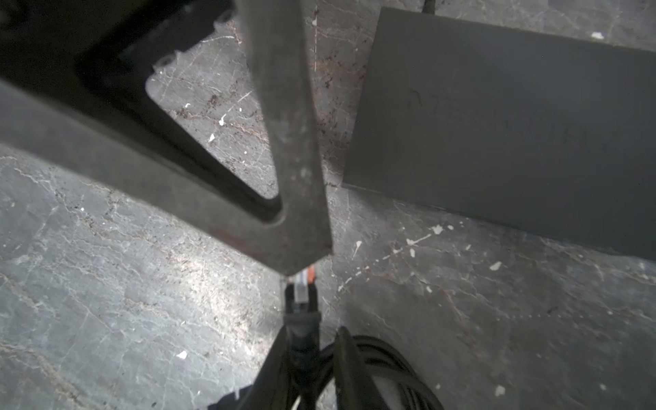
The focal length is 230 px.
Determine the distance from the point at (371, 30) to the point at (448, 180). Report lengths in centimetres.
11.5 centimetres
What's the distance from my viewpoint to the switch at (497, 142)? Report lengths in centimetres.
11.9 centimetres
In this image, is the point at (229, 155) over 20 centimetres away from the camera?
no
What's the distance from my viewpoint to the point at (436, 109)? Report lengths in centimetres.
12.3 centimetres
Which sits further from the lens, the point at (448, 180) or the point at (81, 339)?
the point at (81, 339)
